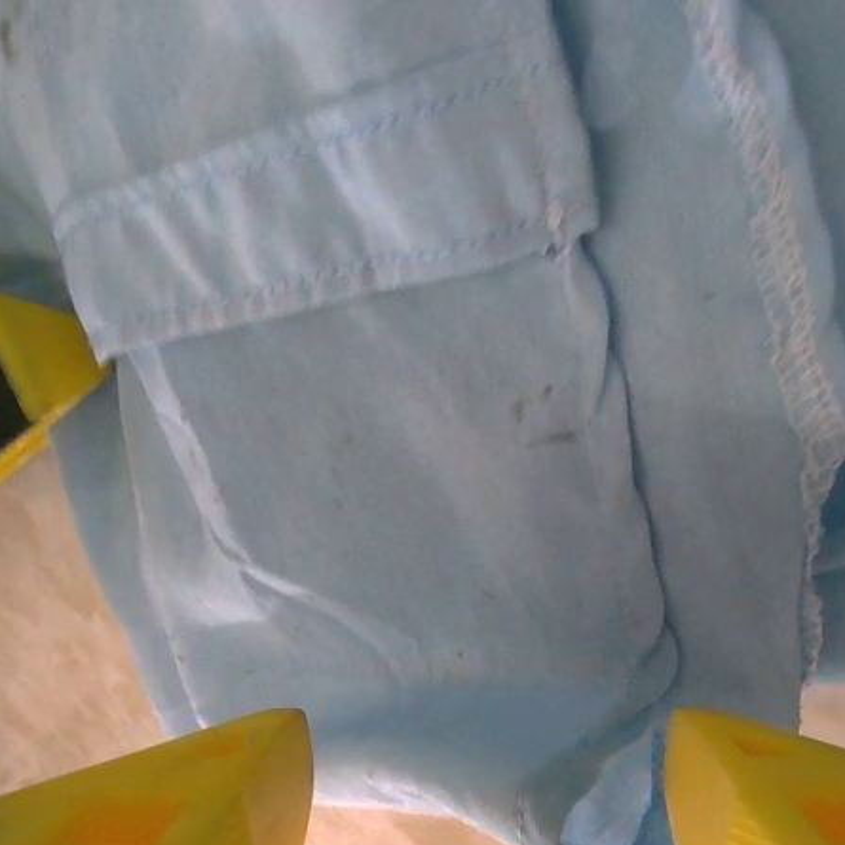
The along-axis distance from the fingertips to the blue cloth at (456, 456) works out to 2.3 inches.
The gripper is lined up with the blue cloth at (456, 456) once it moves 0.2 inches left and 0.5 inches up.
